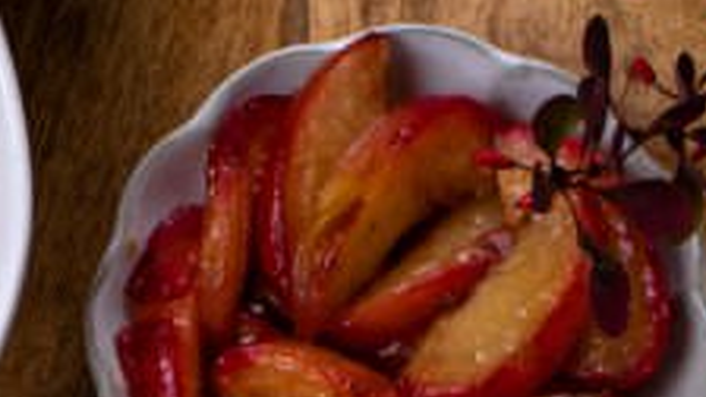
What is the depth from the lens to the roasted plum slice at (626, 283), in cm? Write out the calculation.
Edges: (620, 207), (615, 391)
True span across the view ~ 3.9 cm
Span in pixels = sqrt((620 - 615)**2 + (391 - 207)**2) = 184 px
Focal length ~ 3650 px
Depth = focal length * true span / span in pixels = 3650 * 3.9 / 184 = 77.4 cm
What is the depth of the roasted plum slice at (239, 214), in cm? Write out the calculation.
Edges: (258, 95), (206, 339)
True span across the view ~ 5.4 cm
Span in pixels = sqrt((258 - 206)**2 + (339 - 95)**2) = 249 px
Depth = focal length * true span / span in pixels = 3650 * 5.4 / 249 = 79.2 cm
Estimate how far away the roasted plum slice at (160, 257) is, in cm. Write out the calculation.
Edges: (198, 205), (128, 310)
True span across the view ~ 2.7 cm
Span in pixels = sqrt((198 - 128)**2 + (310 - 205)**2) = 126 px
Depth = focal length * true span / span in pixels = 3650 * 2.7 / 126 = 78.2 cm
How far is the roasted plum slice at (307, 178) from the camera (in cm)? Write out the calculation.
Edges: (373, 32), (269, 289)
True span across the view ~ 6.0 cm
Span in pixels = sqrt((373 - 269)**2 + (289 - 32)**2) = 277 px
Depth = focal length * true span / span in pixels = 3650 * 6.0 / 277 = 79.1 cm
